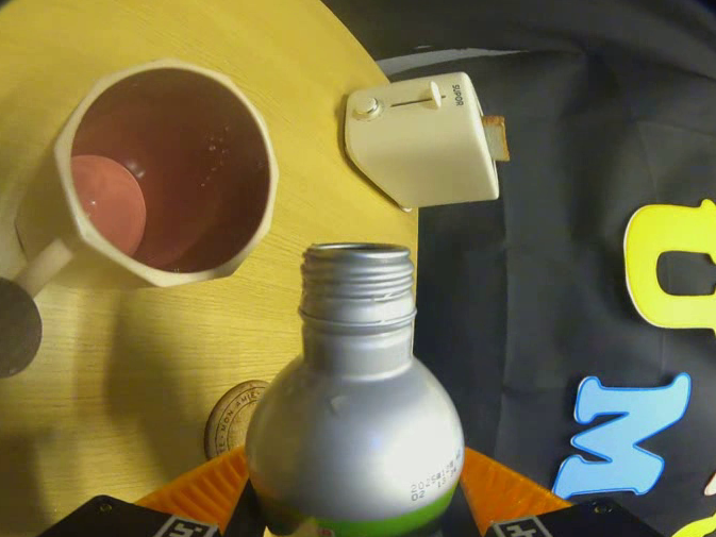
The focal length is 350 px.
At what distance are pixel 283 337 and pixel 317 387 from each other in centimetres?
23.0

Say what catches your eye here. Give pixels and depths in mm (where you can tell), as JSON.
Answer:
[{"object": "cream faceted cup", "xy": [164, 171]}, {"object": "silver bottle", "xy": [355, 409], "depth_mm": 79}, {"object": "small round cap-like disc", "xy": [233, 416], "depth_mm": 232}]

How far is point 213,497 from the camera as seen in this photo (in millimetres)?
81

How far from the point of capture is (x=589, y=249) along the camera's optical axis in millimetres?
599

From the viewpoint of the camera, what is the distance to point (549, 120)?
26.87 inches

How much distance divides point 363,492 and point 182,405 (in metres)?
0.18

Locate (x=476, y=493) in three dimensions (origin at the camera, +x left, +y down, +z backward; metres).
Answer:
(-0.038, 0.081, -0.084)

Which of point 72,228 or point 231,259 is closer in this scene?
point 72,228

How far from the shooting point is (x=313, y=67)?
39.7 cm

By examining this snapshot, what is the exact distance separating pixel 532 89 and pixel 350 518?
39.64 inches

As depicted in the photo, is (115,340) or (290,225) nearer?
(115,340)

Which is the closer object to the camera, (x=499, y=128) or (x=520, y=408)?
(x=499, y=128)

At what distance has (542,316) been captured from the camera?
61.3 cm

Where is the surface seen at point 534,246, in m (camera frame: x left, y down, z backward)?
(-0.358, -0.061, -0.647)

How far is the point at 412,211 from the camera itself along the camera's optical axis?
2.164 ft

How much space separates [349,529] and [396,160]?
0.42 metres

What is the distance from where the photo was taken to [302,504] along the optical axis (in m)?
0.07

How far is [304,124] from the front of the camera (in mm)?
370
